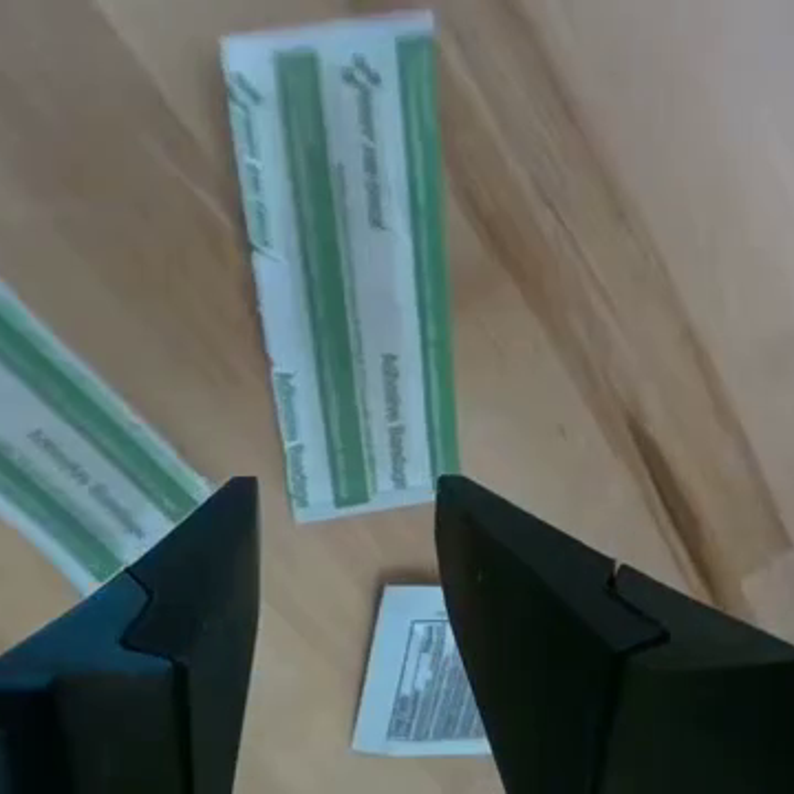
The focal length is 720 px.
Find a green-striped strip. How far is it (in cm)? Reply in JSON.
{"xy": [296, 65], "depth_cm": 11.4}
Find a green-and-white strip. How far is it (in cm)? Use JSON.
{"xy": [331, 91], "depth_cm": 11.6}
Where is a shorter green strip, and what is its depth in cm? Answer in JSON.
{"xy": [415, 45], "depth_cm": 11.5}
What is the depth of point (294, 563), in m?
0.148
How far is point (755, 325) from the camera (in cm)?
14.0
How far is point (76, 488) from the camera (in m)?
0.136
